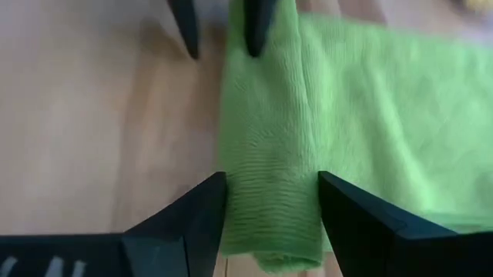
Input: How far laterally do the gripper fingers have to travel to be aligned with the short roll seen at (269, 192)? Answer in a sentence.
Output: For the fingers to line up with the short roll seen at (269, 192), the hand should shift 0.002 m to the left.
